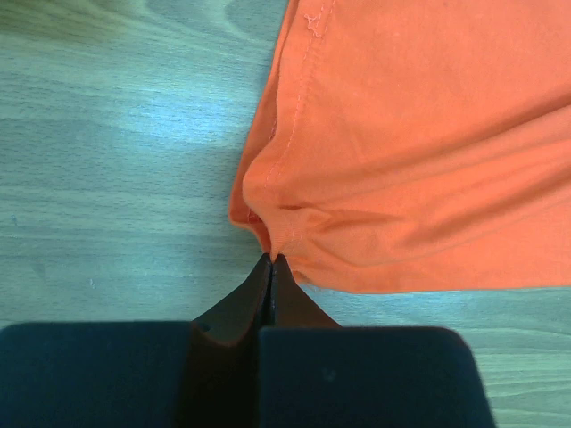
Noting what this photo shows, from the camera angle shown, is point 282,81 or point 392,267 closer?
point 282,81

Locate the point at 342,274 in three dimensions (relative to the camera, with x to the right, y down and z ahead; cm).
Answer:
(3.0, 3.1, 19.2)

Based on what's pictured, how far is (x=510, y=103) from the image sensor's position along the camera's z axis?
190 millimetres

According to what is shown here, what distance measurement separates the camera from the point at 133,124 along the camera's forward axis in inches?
6.61

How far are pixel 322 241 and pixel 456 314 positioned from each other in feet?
0.328

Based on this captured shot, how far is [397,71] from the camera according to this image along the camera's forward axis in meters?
0.178

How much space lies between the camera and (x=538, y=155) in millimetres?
195

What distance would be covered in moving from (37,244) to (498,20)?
26.2 cm

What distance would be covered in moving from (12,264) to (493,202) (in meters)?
0.258

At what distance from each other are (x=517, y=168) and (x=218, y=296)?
7.15 inches

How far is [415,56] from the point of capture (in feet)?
0.583

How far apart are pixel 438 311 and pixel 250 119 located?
0.511 ft

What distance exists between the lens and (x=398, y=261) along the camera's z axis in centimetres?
19.2

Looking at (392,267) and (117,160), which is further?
(392,267)

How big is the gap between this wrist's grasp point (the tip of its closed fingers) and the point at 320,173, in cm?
5.8

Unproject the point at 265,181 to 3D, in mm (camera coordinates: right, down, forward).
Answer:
(-11, -19, 178)

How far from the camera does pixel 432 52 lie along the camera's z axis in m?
0.179

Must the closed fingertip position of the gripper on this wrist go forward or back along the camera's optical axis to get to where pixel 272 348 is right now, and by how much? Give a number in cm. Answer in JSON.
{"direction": "back", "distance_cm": 11.7}

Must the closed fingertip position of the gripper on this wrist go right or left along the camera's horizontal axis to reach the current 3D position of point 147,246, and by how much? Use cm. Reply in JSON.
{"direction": "left", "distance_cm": 6.6}

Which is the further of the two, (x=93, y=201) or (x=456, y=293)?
(x=456, y=293)

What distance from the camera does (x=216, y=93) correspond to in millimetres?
170

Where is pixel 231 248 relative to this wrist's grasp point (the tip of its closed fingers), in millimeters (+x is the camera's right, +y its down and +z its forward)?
(-23, -3, 36)

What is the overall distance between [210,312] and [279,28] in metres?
0.142

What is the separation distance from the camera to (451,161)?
0.614 ft

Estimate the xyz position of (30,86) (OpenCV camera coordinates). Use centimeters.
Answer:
(-11.9, -6.1, 15.9)
